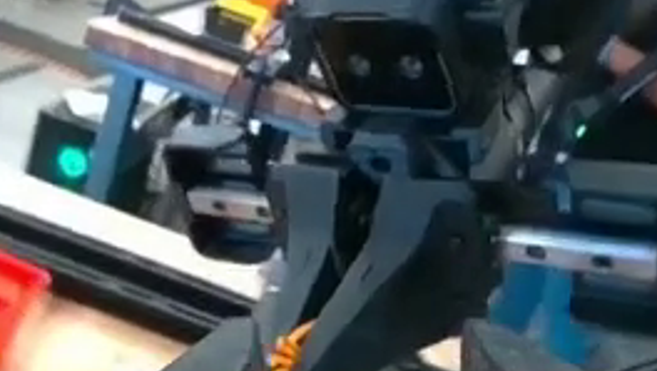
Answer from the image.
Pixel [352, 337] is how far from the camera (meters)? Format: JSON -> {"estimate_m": 0.23}
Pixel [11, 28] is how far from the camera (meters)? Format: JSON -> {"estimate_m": 4.45}
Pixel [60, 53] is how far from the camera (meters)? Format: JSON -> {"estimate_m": 4.35}
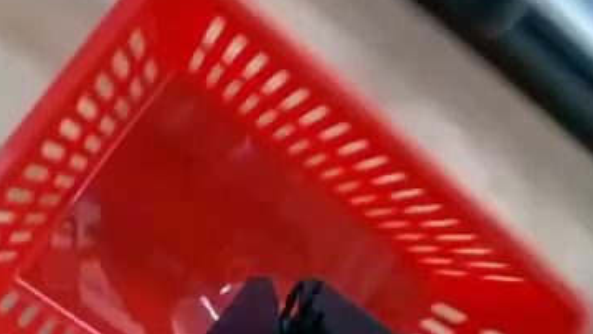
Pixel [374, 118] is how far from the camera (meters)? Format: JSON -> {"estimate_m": 0.14}
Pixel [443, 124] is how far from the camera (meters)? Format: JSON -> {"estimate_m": 0.21}
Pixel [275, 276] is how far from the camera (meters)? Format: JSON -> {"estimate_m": 0.19}
